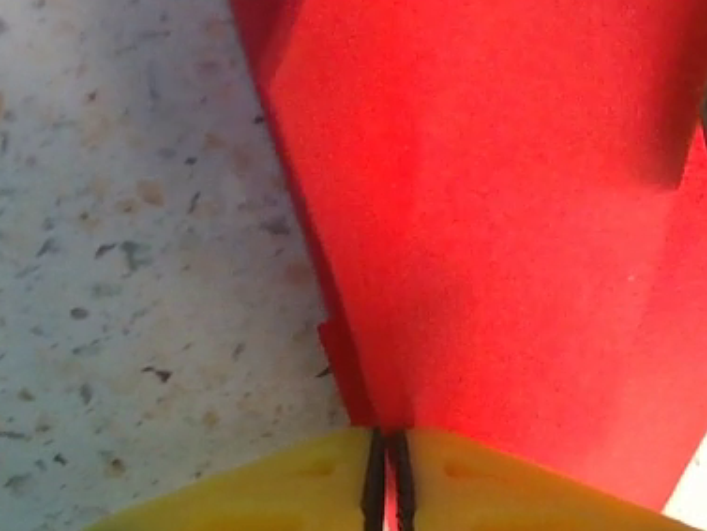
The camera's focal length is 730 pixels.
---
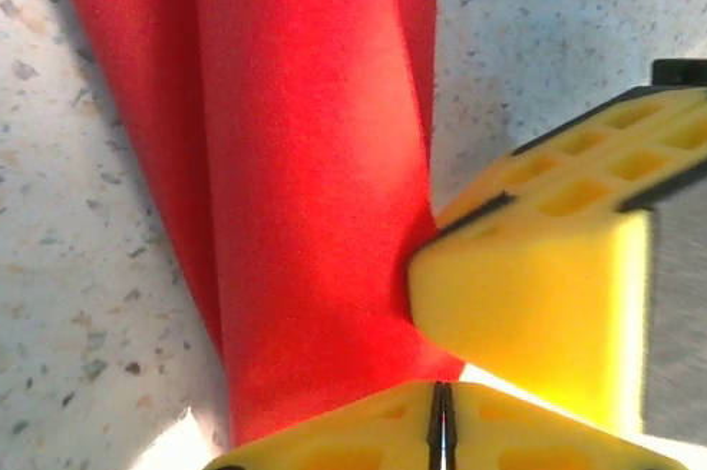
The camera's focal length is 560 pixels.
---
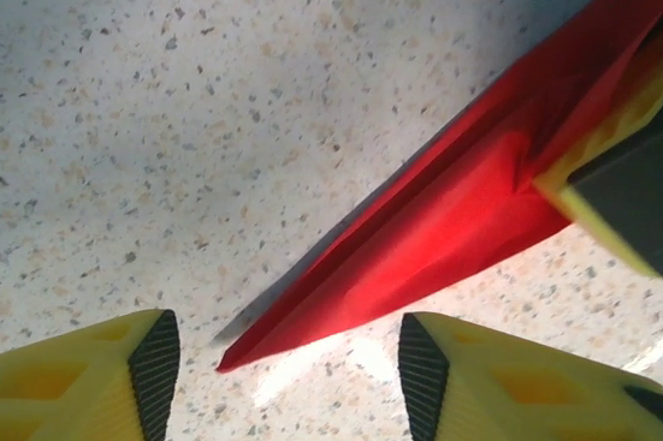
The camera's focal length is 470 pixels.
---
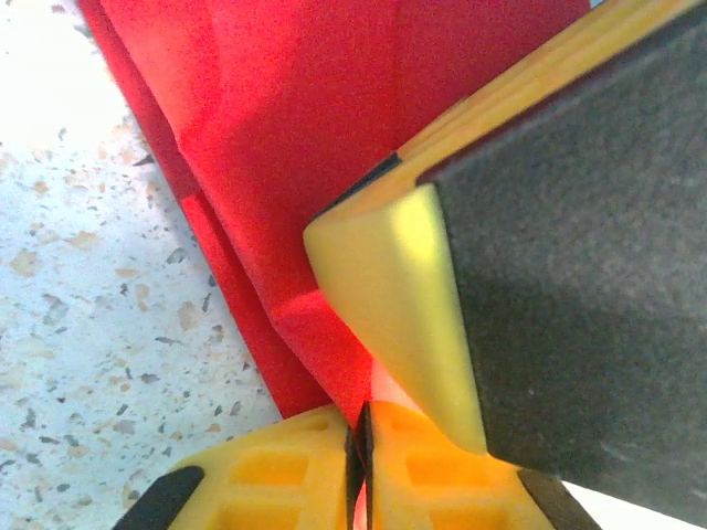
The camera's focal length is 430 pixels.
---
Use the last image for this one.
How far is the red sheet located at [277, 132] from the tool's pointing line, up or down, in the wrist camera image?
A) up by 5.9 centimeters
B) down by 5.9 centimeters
A
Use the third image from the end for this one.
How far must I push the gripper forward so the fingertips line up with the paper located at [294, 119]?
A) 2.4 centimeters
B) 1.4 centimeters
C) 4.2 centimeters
B
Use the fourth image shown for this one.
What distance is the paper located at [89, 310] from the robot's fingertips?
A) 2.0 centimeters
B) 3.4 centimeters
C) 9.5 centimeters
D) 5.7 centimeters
D
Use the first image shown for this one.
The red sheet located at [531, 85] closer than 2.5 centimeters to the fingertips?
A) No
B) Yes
A
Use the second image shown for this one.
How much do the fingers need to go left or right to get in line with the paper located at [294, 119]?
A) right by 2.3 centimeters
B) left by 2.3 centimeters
B
